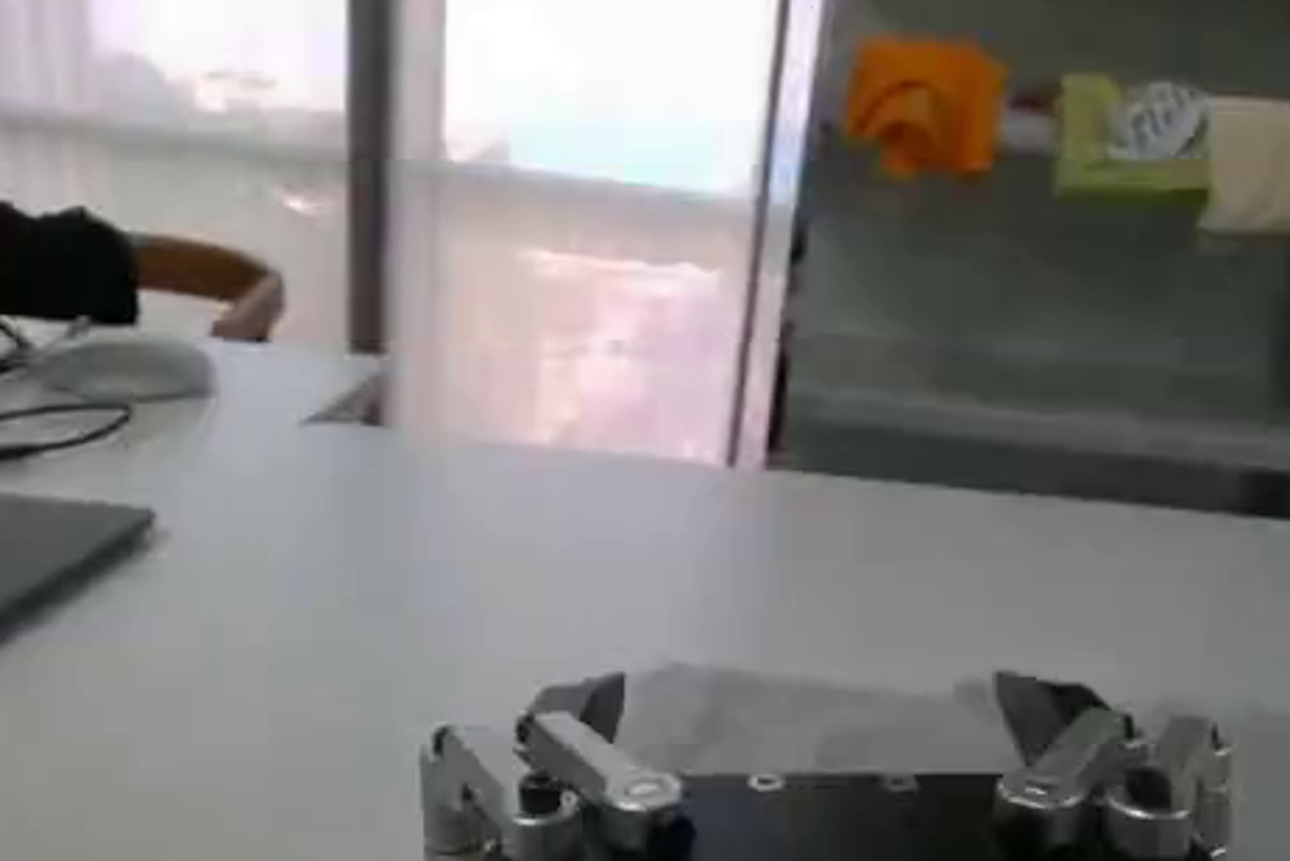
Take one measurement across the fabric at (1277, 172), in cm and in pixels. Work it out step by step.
Physical size ≈ 15.7 cm
Opposite edges: (1273, 233), (1282, 103)
Apparent size = √((1282 - 1273)² + (233 - 103)²) = 130 px
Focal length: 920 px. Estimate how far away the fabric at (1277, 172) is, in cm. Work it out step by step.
Depth = focal length · physical size / apparent size = 920 · 15.7 / 130 = 111.1 cm
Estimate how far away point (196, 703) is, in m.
0.301
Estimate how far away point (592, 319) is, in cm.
169.9
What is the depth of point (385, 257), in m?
1.672
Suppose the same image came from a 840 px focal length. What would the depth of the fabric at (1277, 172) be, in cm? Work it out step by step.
Depth = focal length · physical size / apparent size = 840 · 15.7 / 130 = 101.4 cm
